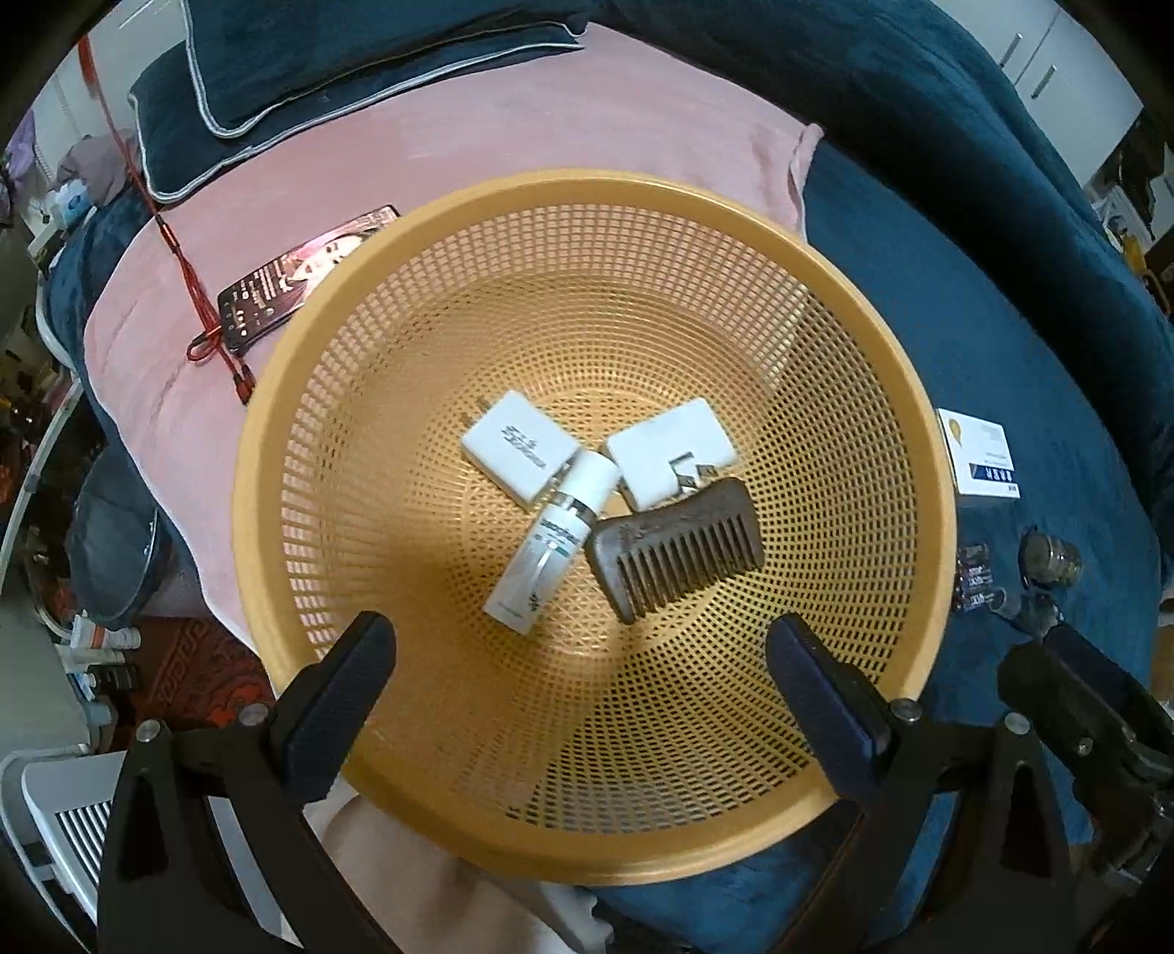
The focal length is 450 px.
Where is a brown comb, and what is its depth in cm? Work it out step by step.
Location: (654, 558)
Edge pixels: (660, 508), (696, 590)
Span in pixels = sqrt((696 - 660)^2 + (590 - 508)^2) = 90 px
Real span: about 4.6 cm
Depth = focal length * real span / span in pixels = 450 * 4.6 / 90 = 23.0 cm
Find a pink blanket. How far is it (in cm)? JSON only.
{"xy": [617, 104], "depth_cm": 37.8}
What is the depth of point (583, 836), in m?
0.113
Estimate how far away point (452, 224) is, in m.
0.157
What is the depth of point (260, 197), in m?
0.266
